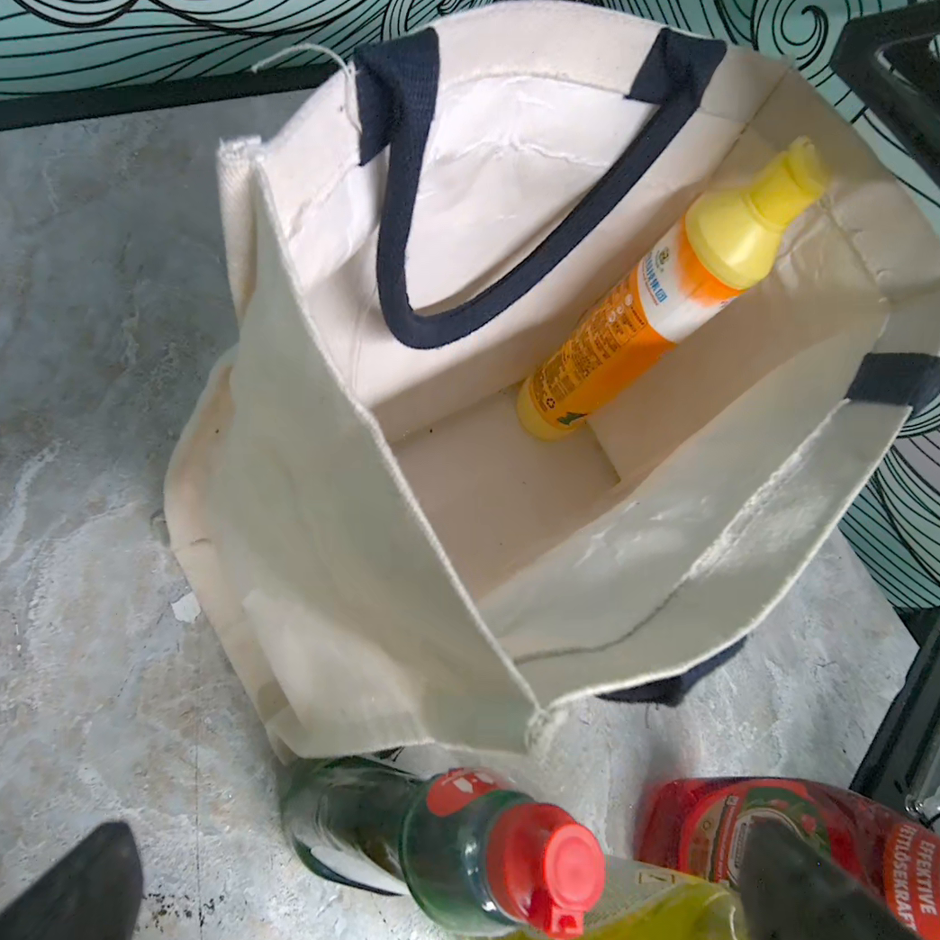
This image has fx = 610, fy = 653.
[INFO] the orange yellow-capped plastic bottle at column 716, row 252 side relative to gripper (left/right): Right
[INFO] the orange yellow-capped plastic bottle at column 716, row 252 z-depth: 325 mm
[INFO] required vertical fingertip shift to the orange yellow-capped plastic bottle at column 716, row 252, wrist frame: Up: 52 mm
